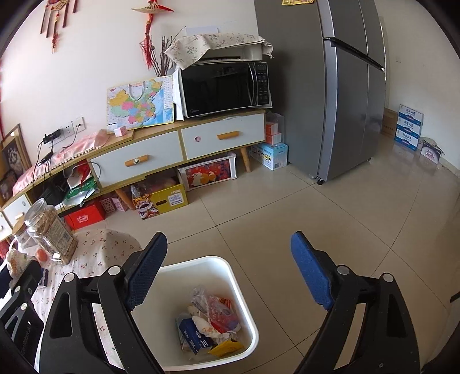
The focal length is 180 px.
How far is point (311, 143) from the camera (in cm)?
90.7
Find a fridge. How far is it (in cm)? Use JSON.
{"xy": [328, 85], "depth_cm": 64.9}
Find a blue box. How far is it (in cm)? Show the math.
Position in the image: (272, 156)
Opposite edges: (269, 144), (269, 168)
Apparent span = 168 - 144 = 24 px
True span ~ 15.8 cm
Distance from the camera = focal length * true span / apparent span = 180 * 15.8 / 24 = 118.5 cm
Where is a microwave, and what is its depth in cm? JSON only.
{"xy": [219, 86], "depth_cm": 72.3}
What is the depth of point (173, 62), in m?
0.706
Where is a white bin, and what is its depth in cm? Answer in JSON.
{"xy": [168, 297], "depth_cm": 37.1}
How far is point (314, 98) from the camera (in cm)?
75.7
